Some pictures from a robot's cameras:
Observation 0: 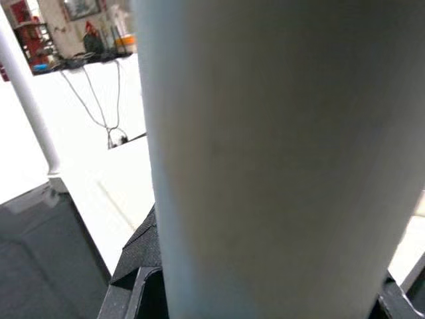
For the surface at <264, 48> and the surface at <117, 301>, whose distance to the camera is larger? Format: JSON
{"result": "surface at <117, 301>"}
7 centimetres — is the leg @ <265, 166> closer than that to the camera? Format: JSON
{"result": true}
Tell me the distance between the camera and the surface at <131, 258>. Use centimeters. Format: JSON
{"result_cm": 6.8}
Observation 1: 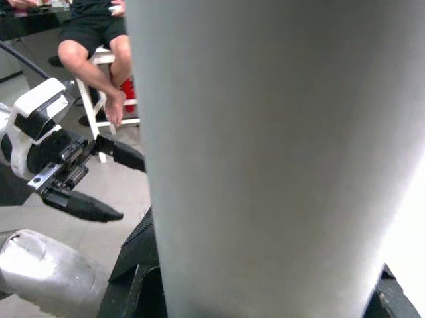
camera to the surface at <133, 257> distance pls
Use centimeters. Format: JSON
{"result_cm": 6.5}
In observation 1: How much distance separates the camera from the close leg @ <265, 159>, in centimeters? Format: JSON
{"result_cm": 4.4}
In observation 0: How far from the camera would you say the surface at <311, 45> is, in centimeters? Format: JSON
{"result_cm": 3.9}
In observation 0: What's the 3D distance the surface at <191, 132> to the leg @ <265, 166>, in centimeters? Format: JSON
{"result_cm": 1.4}
